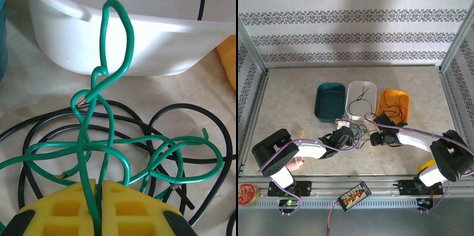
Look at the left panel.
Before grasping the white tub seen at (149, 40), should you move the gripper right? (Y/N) Y
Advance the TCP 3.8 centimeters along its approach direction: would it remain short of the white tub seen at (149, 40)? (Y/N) Y
